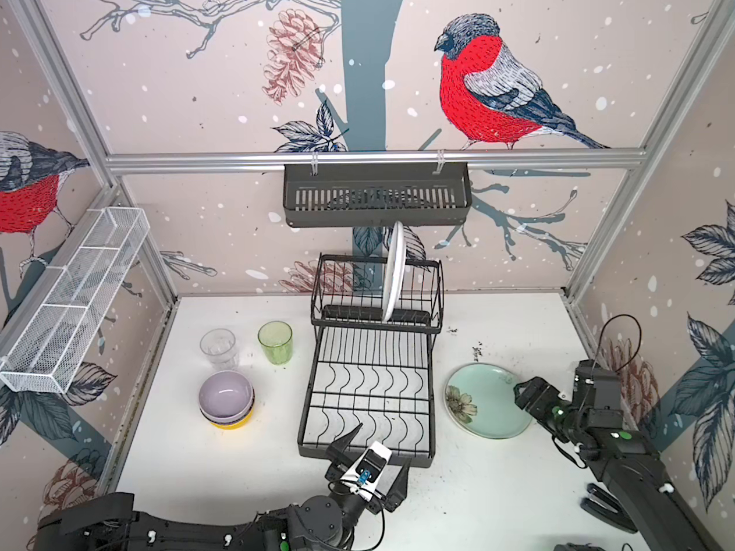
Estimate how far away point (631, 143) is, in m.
0.93
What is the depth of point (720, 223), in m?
0.76
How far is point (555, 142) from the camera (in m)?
0.94
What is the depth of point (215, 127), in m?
0.92
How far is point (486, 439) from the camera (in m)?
0.93
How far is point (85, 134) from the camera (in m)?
0.88
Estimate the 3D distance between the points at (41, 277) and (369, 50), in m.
0.75
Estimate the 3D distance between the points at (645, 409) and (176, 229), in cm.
122.6
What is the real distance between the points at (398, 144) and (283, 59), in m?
0.29
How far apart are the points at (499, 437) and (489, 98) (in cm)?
71.5
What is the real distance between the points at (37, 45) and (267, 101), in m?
0.41
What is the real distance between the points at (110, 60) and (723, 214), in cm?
115.7
